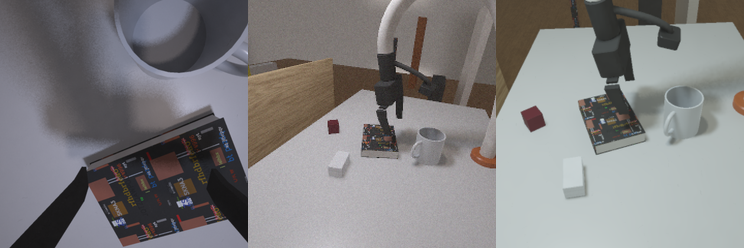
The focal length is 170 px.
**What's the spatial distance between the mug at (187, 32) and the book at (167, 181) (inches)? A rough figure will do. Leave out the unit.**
6

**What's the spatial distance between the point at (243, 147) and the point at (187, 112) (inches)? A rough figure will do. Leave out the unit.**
3

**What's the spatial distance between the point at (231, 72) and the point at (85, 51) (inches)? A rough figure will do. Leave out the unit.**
6

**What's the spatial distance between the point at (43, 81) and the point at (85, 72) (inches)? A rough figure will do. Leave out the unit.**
2

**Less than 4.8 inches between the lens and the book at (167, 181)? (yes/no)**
No

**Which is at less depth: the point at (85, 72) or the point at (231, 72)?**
point at (231, 72)

